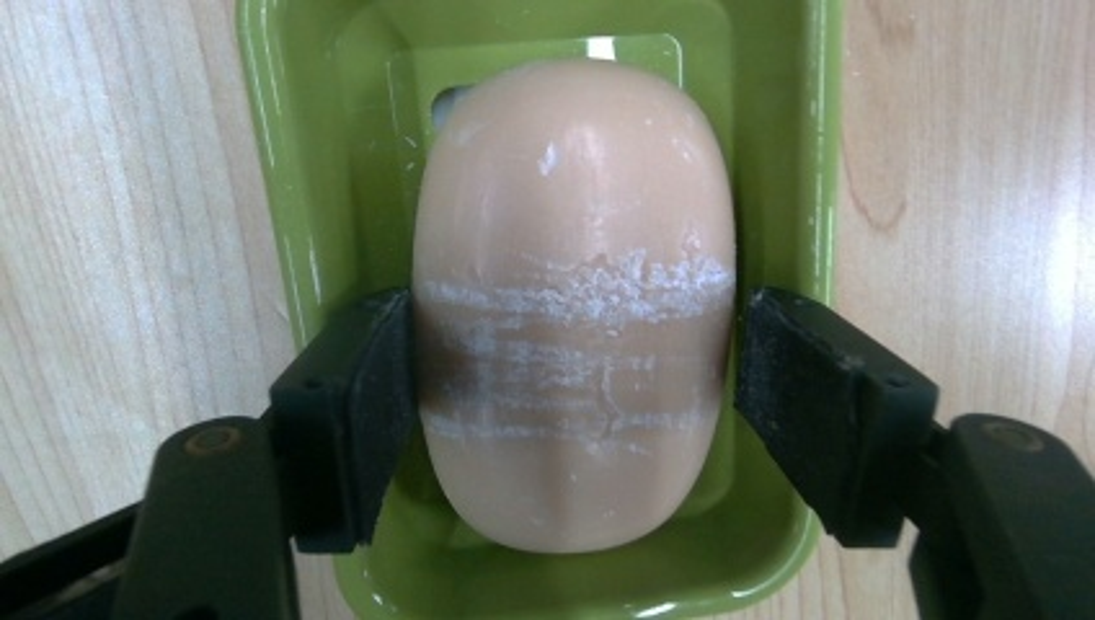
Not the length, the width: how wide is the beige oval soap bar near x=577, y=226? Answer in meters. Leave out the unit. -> 0.046
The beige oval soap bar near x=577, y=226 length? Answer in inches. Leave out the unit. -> 2.9
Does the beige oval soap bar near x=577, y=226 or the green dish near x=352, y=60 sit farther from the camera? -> green dish
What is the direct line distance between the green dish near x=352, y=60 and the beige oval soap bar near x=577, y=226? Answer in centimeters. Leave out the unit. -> 5.3
